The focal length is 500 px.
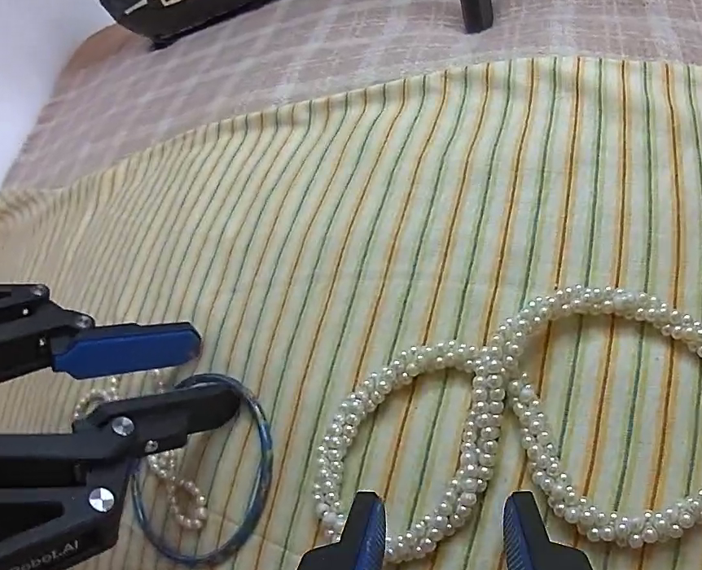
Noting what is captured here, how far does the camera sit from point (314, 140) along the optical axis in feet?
0.732

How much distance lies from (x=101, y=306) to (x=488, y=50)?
0.223 metres

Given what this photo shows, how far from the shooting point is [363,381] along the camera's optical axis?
0.151 meters

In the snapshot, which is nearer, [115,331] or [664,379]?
[664,379]

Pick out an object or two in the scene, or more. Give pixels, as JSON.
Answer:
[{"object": "thick pearl necklace", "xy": [561, 419]}]

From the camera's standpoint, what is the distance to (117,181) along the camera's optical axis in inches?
11.46

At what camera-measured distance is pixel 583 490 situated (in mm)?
112

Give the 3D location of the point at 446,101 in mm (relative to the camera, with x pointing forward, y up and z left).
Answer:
(200, 79, -37)

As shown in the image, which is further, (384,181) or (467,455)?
(384,181)

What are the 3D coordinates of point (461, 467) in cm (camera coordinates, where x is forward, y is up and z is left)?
(12.7, -4.9, -2.9)

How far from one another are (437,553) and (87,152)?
36.9 cm

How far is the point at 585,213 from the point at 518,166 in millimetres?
32

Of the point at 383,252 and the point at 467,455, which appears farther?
the point at 383,252

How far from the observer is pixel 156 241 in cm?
23.9

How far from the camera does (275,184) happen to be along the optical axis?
0.219 meters

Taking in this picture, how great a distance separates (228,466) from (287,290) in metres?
0.067

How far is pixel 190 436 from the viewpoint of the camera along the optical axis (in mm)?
175

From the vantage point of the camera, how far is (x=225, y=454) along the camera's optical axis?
0.540 feet
